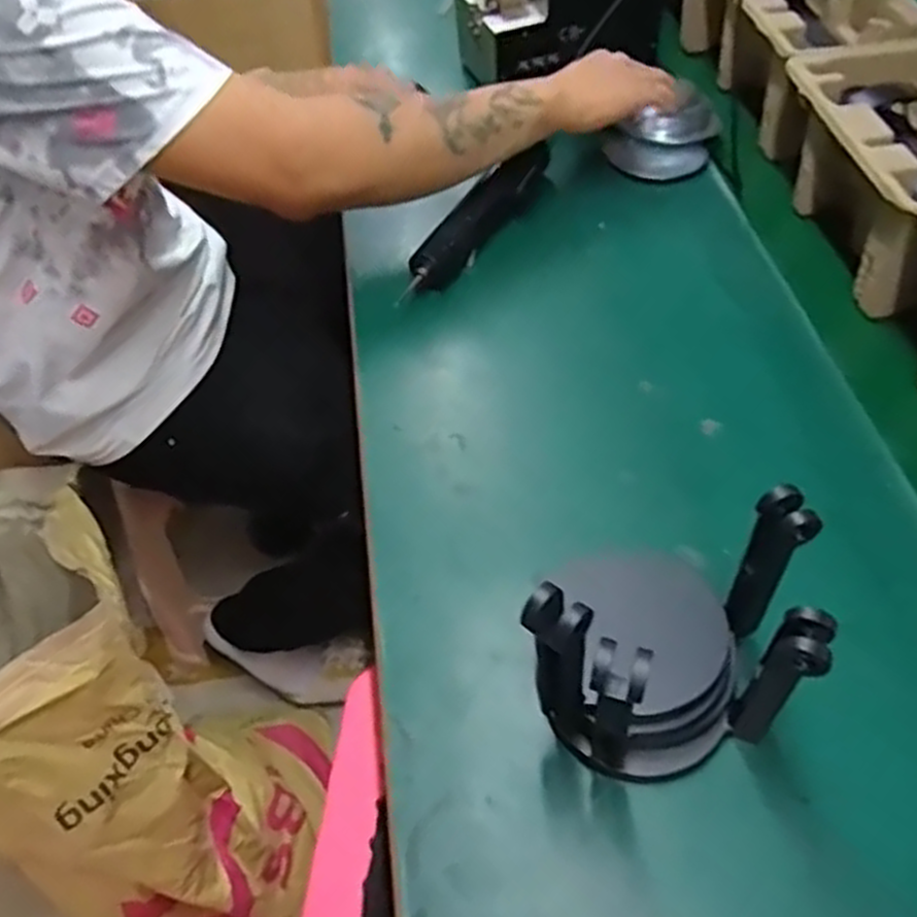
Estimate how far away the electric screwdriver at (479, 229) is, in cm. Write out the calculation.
Opposite edges: (541, 142), (398, 303)
Physical span across the view ≈ 18.4 cm
Apparent span = sqrt((541 - 398)^2 + (303 - 142)^2) = 215 px
Focal length ≈ 830 px
Depth = focal length * physical span / apparent span = 830 * 18.4 / 215 = 71.0 cm
